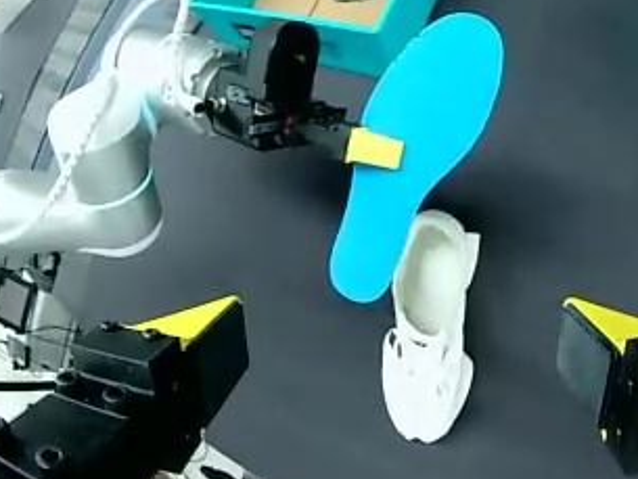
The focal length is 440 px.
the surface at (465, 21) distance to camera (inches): 10.6
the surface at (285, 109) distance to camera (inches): 13.8
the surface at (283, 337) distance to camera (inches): 25.3
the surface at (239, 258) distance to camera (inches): 27.2
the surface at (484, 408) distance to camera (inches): 20.3
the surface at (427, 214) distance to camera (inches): 18.8
